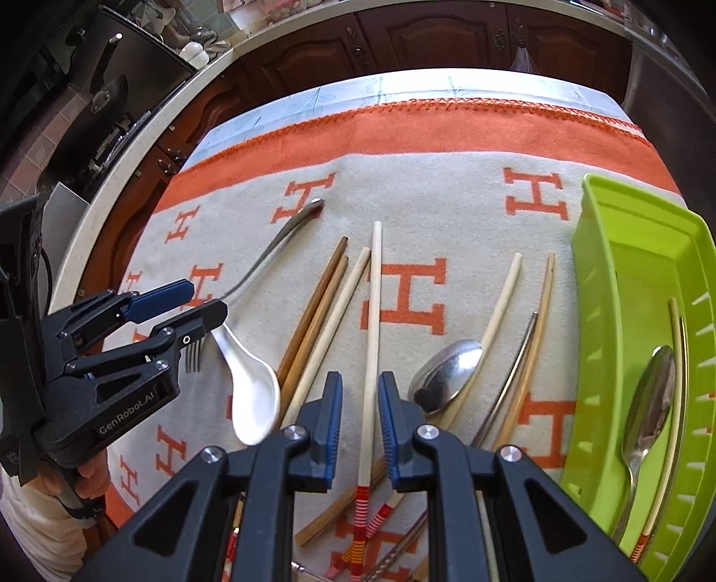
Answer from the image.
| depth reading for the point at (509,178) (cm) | 15.4 |
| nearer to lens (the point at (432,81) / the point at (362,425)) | point at (362,425) |
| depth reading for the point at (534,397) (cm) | 11.0 |
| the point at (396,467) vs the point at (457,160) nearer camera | point at (396,467) |
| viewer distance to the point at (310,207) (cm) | 19.1 |
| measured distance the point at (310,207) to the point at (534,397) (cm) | 18.9 |
